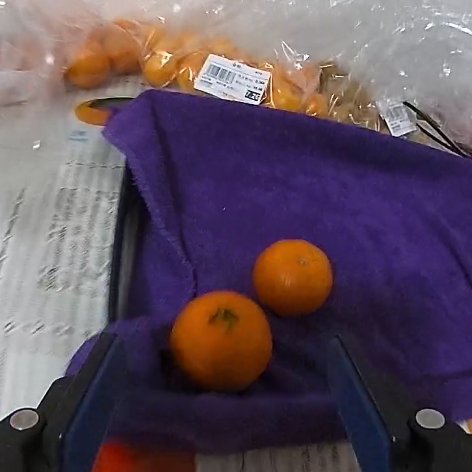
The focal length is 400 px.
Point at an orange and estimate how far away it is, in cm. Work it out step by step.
Pixel: (220, 339)
Edge pixels: (186, 304), (258, 376)
Size in pixels = sqrt((258 - 186)^2 + (376 - 304)^2) = 102 px
Real size: about 4.2 cm
Depth = focal length * real size / size in pixels = 400 * 4.2 / 102 = 16.5 cm
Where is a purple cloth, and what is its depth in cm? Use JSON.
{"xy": [415, 228], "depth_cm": 28.0}
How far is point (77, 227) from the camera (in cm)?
21.5
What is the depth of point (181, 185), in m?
0.247
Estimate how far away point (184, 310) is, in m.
0.163
